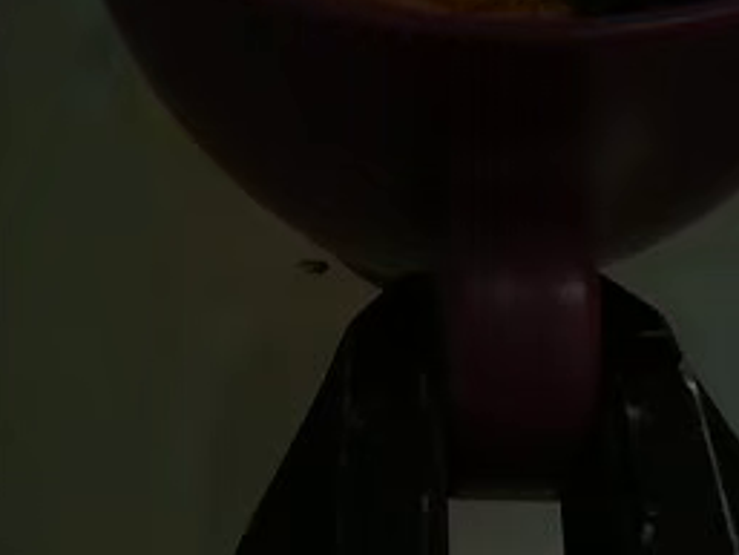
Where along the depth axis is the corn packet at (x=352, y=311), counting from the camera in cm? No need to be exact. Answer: not in view
